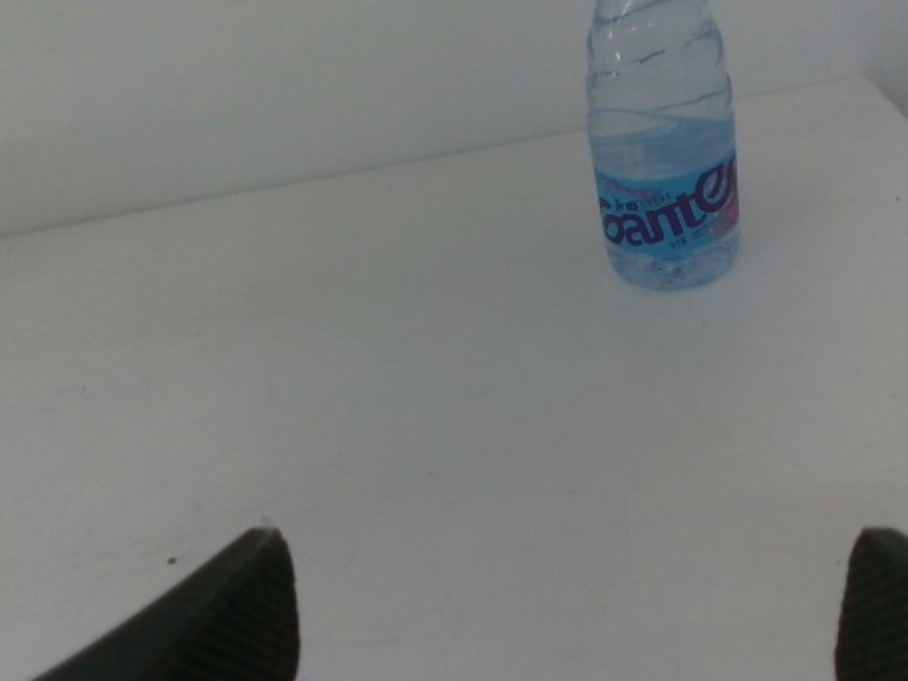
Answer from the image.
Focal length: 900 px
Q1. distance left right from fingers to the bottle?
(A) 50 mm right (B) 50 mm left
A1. A

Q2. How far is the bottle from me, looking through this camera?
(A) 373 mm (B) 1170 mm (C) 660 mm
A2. A

